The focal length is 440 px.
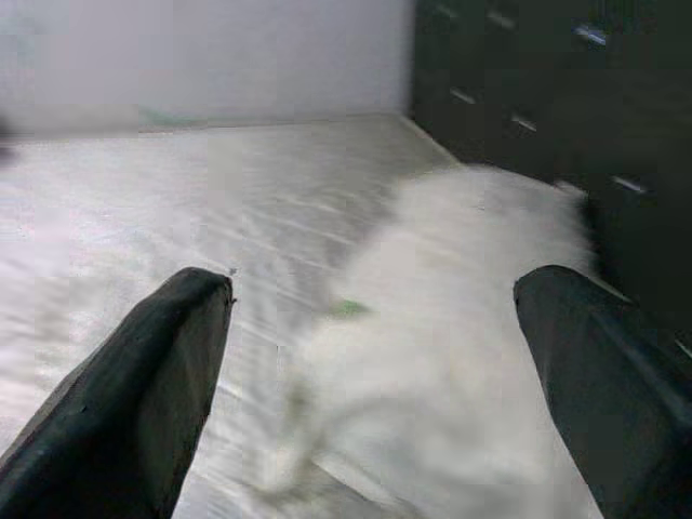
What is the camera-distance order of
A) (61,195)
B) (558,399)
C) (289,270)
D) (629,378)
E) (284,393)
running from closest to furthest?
(629,378), (558,399), (284,393), (289,270), (61,195)

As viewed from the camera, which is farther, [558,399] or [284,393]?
[284,393]

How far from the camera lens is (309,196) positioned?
96.8 centimetres

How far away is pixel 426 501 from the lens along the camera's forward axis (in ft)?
1.29

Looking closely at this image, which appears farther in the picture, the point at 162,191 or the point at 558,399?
the point at 162,191

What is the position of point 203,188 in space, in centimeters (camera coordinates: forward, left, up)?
(99.7, 31.8, 15.2)

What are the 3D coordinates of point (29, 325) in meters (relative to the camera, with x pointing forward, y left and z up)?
(0.641, 0.457, -0.101)

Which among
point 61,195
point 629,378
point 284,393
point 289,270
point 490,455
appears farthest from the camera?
point 61,195

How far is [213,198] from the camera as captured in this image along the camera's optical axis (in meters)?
0.96

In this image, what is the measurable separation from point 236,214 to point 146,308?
85.6cm

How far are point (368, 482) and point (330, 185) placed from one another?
2.312ft

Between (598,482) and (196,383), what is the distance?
0.07 meters

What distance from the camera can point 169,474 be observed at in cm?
7.2

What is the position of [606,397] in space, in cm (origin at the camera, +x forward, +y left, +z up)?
(7.3, -4.3, -2.3)

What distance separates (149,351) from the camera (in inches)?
2.59

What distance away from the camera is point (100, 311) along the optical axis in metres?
0.66

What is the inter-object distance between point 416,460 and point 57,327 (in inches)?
21.41

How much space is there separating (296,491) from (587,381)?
425mm

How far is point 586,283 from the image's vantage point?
87 mm

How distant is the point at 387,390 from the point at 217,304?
0.34 m

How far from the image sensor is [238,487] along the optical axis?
44.3 centimetres

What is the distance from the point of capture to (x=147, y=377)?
0.207 feet

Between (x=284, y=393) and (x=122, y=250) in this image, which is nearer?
(x=284, y=393)
